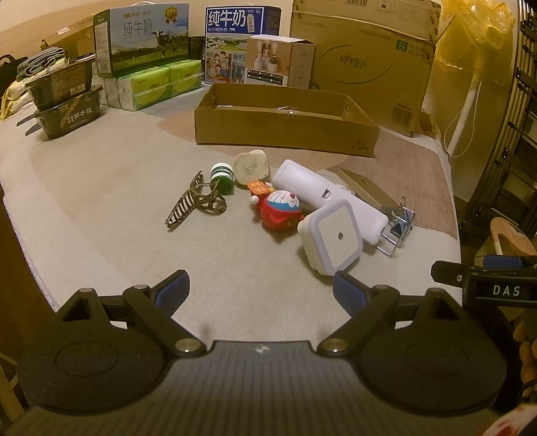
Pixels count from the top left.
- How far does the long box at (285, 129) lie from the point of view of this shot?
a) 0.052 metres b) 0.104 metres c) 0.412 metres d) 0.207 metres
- c
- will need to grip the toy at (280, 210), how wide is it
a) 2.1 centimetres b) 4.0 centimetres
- b
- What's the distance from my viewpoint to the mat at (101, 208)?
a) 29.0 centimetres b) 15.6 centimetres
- a
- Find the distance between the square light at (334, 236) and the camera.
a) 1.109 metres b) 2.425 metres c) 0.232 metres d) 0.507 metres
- c
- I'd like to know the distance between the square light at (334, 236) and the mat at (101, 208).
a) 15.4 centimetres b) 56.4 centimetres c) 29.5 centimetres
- c
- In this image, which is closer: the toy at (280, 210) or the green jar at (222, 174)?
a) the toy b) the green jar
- a
